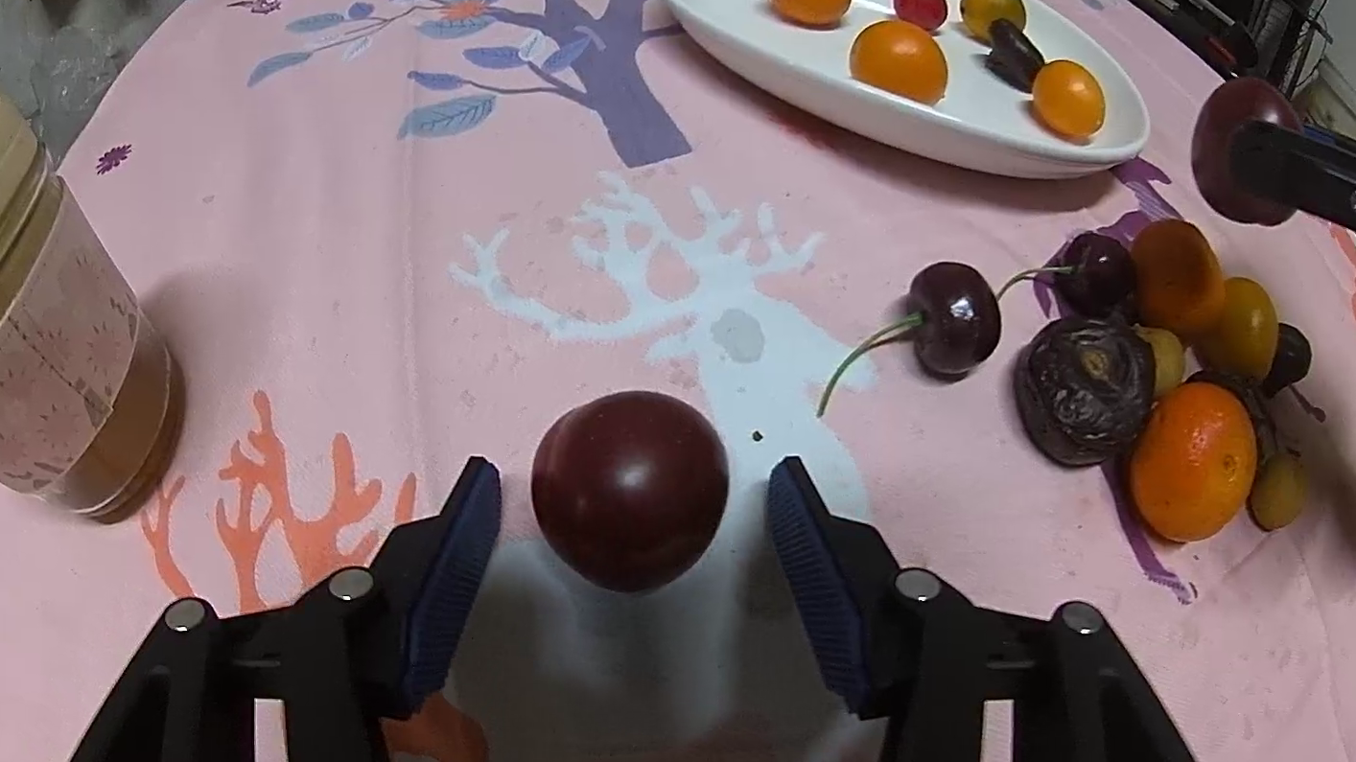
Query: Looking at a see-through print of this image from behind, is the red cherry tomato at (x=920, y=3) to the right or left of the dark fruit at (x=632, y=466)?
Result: left
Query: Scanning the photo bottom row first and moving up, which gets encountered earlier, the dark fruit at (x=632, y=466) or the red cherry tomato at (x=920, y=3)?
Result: the dark fruit
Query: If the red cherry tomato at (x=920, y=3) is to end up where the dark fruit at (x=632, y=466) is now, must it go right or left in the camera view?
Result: left
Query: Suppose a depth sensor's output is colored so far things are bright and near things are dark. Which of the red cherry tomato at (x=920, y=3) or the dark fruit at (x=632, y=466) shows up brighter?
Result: the red cherry tomato
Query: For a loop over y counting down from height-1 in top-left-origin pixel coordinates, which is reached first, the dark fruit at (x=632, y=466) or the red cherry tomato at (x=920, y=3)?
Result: the dark fruit
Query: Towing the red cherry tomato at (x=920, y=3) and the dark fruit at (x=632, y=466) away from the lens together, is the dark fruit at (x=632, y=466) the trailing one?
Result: yes
